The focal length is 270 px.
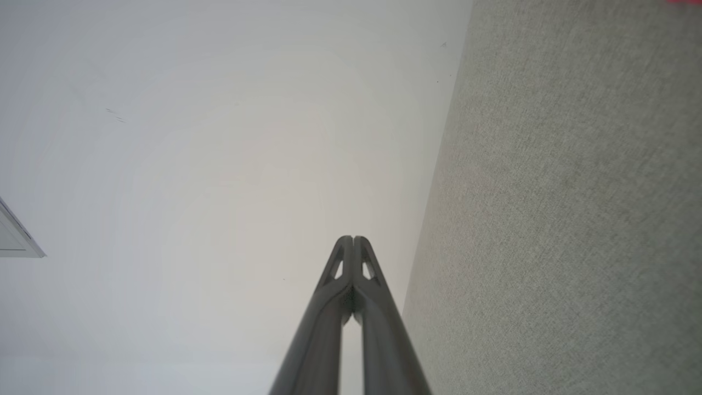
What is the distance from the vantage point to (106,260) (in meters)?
0.612

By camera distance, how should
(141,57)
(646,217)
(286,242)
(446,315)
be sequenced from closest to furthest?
(646,217) < (446,315) < (141,57) < (286,242)

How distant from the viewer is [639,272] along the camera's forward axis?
0.377ft

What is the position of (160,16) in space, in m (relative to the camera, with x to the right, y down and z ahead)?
(-0.317, -0.301, 0.438)

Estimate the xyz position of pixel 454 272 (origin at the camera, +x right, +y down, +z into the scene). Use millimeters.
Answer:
(113, 82, 301)

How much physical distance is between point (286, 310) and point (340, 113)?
526 mm

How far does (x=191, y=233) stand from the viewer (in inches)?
23.92

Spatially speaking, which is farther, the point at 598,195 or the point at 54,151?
the point at 54,151

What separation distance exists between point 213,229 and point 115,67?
352mm

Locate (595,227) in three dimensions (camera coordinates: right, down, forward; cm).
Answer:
(12.3, 1.5, 13.5)

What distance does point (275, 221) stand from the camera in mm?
609

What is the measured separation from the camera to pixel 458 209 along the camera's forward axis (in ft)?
0.960

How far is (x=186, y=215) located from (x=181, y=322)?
32.7cm

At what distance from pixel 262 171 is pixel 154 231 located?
287 millimetres

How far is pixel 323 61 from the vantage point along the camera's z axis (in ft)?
1.617

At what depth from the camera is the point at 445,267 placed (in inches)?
12.81

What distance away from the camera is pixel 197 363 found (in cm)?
77.9

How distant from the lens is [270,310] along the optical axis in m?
0.724

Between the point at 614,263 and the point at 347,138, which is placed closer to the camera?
the point at 614,263

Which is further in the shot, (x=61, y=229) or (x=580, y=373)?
(x=61, y=229)

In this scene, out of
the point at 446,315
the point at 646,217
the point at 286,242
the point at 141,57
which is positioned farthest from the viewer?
the point at 286,242

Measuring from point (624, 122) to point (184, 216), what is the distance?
2.241 ft

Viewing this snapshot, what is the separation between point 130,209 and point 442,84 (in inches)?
27.66
